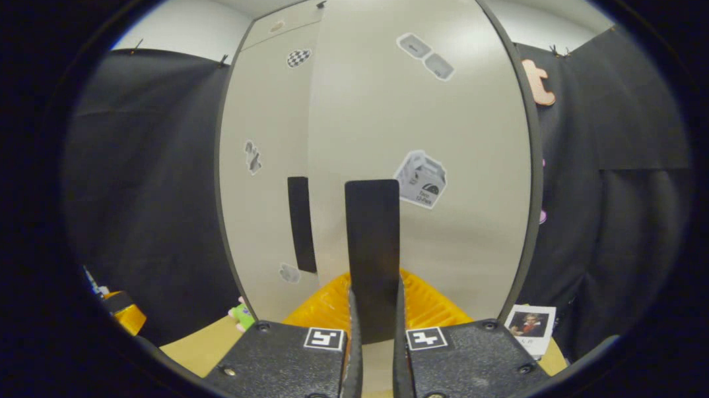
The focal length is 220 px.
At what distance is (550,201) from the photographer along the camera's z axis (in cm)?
58.2

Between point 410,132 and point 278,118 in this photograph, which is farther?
point 278,118

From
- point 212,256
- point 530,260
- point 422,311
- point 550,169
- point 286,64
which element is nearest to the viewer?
point 422,311

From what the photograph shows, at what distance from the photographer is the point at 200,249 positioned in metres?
0.741

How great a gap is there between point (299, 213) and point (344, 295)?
17.3 centimetres

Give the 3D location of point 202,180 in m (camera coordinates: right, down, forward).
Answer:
(-0.660, -0.078, 0.744)

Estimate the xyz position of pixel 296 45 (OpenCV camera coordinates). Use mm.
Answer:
(-111, -300, 267)

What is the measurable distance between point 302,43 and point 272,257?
42.6 cm

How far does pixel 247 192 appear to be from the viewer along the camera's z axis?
333 millimetres

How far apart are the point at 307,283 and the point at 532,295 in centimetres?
103.7

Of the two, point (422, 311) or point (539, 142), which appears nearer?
point (422, 311)

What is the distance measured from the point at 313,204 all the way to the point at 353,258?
0.061 meters

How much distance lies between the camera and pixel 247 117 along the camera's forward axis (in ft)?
1.027

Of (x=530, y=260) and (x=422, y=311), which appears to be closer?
(x=422, y=311)

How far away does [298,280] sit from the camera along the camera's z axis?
13.04 inches

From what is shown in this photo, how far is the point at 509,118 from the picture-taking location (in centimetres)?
17.0

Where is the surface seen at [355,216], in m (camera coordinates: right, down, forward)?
(0.000, 0.010, 0.110)

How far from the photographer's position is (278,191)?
309 millimetres

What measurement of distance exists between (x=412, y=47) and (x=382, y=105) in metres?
0.087

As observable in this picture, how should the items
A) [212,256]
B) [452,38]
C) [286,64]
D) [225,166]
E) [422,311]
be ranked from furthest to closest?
[212,256]
[225,166]
[286,64]
[452,38]
[422,311]

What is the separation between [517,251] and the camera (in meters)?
0.191

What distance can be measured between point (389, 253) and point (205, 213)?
92.7 centimetres

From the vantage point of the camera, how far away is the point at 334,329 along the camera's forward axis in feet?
0.242
